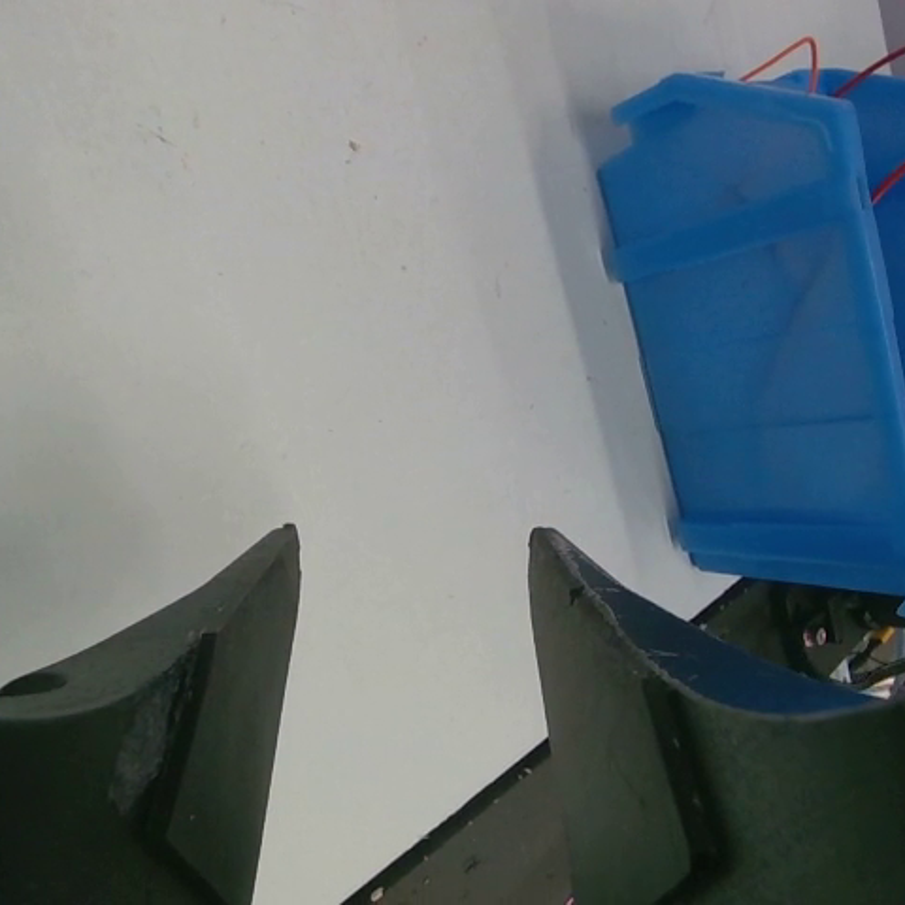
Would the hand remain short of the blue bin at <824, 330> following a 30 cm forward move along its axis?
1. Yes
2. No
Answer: 2
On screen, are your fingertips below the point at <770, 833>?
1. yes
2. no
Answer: 2
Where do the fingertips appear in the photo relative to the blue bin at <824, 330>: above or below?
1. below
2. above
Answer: 1
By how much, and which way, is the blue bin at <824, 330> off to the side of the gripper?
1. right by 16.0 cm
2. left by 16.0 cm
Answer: 1
